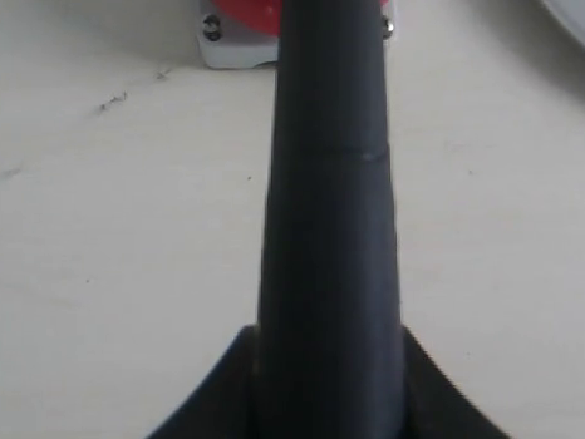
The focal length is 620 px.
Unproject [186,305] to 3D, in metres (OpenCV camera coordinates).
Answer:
(-0.044, 0.035, 0.259)

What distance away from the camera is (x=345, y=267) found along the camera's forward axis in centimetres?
8.4

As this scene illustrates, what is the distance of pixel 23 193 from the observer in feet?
0.874

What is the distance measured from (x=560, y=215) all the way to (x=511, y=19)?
0.096m

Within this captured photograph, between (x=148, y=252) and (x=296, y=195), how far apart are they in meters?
0.185

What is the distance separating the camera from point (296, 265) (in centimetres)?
8.5

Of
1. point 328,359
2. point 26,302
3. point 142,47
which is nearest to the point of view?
point 328,359

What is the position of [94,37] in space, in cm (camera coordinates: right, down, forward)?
(-8.9, -8.2, 28.2)

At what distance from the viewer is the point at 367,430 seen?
78mm

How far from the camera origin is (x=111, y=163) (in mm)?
270

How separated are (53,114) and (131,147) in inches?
1.44

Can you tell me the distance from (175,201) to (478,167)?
0.135 meters

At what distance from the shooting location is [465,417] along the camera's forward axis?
79mm

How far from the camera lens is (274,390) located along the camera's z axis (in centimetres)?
8.3

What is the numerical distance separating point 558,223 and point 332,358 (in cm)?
22.1

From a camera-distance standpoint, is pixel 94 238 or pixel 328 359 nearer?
pixel 328 359

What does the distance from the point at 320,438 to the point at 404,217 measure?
0.199 meters

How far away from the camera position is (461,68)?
28.4 centimetres

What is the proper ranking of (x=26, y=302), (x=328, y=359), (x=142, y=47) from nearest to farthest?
(x=328, y=359)
(x=26, y=302)
(x=142, y=47)

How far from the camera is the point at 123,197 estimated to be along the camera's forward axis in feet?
0.876

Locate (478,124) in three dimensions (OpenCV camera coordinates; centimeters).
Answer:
(8.5, -4.3, 27.8)

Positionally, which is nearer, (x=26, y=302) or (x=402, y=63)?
(x=26, y=302)

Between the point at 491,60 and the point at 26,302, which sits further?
the point at 491,60
